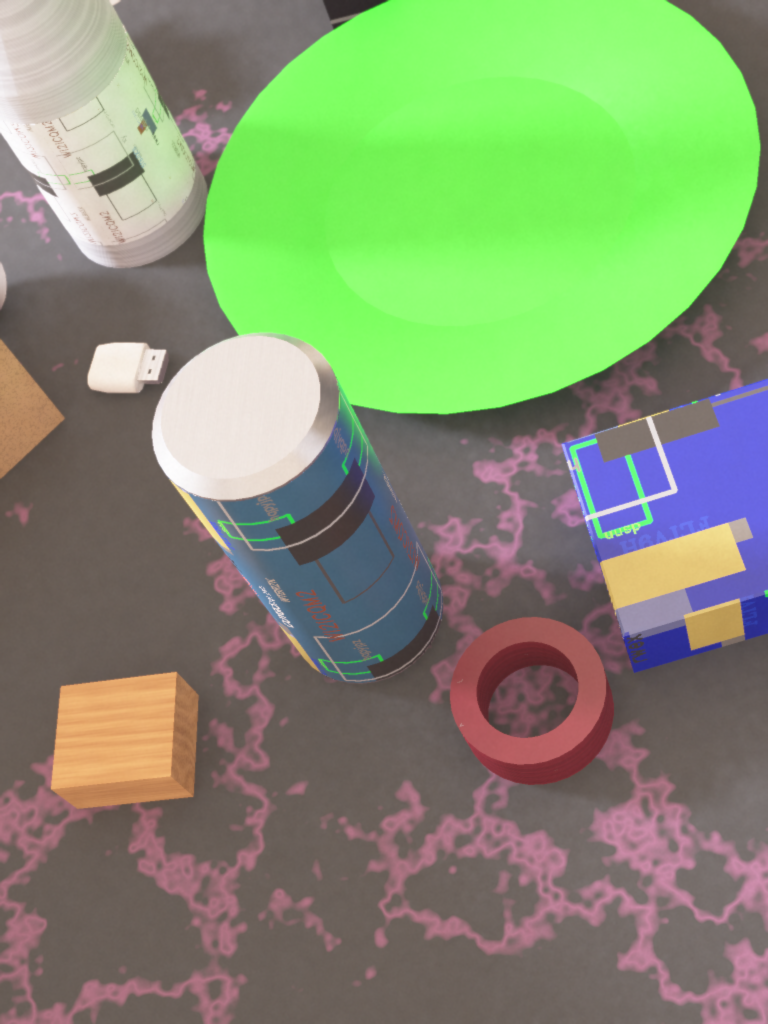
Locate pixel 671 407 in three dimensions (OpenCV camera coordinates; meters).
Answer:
(0.100, -0.036, 0.528)

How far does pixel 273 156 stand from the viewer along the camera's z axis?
2.026ft

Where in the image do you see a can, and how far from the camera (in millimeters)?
(300,504), 405 millimeters

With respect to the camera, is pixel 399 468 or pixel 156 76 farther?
pixel 156 76

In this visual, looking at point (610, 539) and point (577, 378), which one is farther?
point (577, 378)

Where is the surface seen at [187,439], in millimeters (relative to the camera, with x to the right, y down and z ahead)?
(-52, -19, 404)

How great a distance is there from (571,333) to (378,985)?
0.760ft

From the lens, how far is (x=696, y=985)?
43.4cm

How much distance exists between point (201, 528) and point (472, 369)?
0.114 m

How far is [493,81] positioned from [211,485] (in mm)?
292

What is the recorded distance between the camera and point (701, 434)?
48.5 centimetres

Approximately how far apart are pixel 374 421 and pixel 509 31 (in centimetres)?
18.3

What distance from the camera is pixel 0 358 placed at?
554 mm

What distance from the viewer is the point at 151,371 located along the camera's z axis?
0.587 meters

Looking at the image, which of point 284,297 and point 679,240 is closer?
point 679,240

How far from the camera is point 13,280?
2.096 ft

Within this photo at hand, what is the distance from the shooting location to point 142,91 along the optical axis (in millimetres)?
573

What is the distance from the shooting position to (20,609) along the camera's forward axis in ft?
1.827
